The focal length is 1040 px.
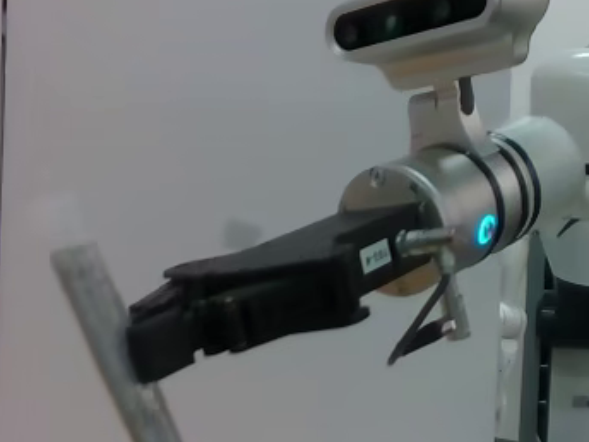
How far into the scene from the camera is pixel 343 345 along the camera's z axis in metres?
0.81

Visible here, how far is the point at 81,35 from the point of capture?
2.773ft

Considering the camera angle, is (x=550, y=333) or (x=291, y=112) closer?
(x=291, y=112)

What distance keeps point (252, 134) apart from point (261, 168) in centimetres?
2.8

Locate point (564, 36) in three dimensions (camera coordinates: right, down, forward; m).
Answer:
(0.693, -0.474, 2.675)

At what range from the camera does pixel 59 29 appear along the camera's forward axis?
0.85 m

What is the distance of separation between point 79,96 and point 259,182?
15.8 centimetres

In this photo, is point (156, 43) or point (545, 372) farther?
point (545, 372)

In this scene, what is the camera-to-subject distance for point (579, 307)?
7.700ft

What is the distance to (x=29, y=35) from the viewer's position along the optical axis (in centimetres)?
85.0

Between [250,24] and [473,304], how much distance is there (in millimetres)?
277

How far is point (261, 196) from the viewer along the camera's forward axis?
82.0cm

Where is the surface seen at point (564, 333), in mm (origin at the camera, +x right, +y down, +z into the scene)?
(629, 262, 2392)

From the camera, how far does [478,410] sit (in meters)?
0.79

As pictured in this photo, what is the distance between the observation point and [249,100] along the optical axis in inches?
32.43

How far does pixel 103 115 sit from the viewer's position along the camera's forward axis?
841 mm

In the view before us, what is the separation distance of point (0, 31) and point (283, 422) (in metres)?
0.38

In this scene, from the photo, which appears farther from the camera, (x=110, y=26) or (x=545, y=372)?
(x=545, y=372)

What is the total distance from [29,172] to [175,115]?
0.408ft

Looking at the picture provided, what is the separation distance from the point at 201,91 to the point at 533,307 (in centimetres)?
183.4

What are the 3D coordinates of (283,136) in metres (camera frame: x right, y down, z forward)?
(-0.009, -0.066, 0.819)
